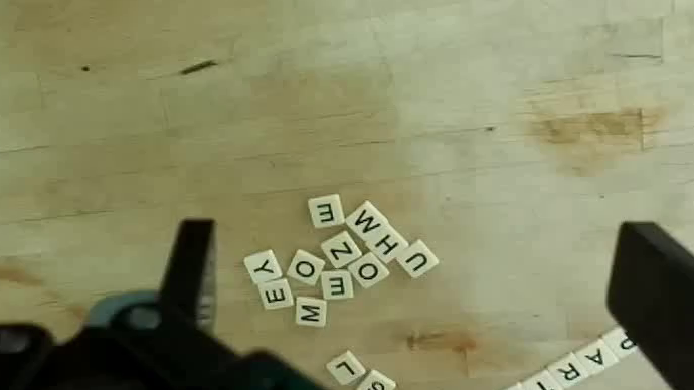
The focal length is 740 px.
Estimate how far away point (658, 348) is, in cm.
14.1
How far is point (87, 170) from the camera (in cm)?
45.1
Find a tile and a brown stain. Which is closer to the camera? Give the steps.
Tile: at (344, 366), depth ~ 47.0 cm
Brown stain: at (590, 137), depth ~ 39.9 cm
Depths: 39.9 < 47.0
Closer: brown stain
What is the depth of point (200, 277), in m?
0.130
